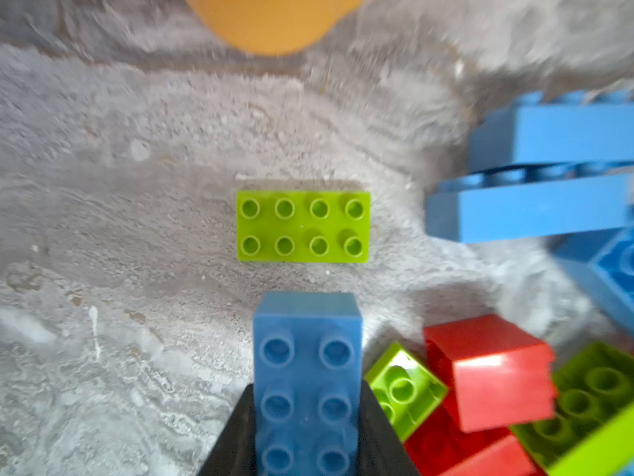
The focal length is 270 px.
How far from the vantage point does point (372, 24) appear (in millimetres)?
128

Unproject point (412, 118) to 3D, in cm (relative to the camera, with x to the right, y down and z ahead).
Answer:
(4.6, -5.4, 13.3)

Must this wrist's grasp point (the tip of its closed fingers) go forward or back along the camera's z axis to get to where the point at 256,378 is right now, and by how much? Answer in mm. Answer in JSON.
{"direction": "back", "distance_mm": 18}

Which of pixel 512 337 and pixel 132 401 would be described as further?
pixel 132 401

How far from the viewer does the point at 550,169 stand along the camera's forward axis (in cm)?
11.0

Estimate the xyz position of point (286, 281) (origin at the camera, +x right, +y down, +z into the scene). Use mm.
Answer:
(-17, 22, 139)

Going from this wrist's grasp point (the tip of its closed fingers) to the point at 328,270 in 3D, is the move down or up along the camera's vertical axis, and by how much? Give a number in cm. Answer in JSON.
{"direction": "up", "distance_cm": 3.7}

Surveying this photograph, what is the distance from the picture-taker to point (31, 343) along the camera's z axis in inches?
5.50

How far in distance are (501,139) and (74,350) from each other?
0.23 meters

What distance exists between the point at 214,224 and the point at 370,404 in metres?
0.10

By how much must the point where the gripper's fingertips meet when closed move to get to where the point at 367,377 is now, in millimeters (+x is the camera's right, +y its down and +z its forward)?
(31, 14, 45)

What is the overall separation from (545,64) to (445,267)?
0.10m

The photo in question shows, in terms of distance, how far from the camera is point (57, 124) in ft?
0.42

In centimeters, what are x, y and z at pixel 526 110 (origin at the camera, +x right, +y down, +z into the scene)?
(7.7, -4.4, 10.4)

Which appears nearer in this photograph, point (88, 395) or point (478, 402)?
point (478, 402)

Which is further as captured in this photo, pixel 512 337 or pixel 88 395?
pixel 88 395

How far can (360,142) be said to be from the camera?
0.437 ft

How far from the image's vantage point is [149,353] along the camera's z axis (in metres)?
0.14

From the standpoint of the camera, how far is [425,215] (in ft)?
0.45

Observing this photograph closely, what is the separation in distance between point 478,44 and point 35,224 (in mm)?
236

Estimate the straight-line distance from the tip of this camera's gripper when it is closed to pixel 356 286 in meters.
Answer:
0.06

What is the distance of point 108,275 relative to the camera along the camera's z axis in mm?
137

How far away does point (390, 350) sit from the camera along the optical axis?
136mm

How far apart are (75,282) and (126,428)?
0.274ft

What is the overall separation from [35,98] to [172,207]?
8.3 centimetres
